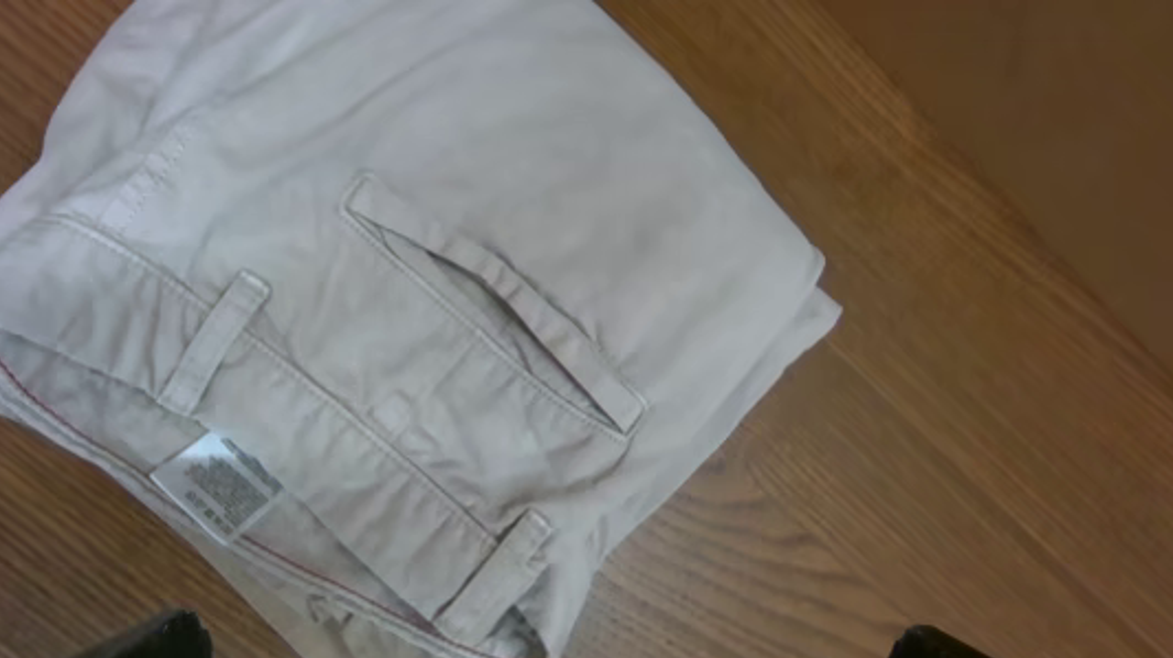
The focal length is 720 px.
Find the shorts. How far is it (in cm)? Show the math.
Pixel: (399, 311)
Opposite edges: (86, 59), (650, 514)
Span in the image = √((650 − 86)² + (514 − 59)²) = 725 px
Actual span ≈ 27.3 cm
Depth = focal length × actual span / span in the image = 720 × 27.3 / 725 = 27.1 cm
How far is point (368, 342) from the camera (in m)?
0.268
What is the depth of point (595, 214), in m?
0.289
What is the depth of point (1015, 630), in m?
0.396
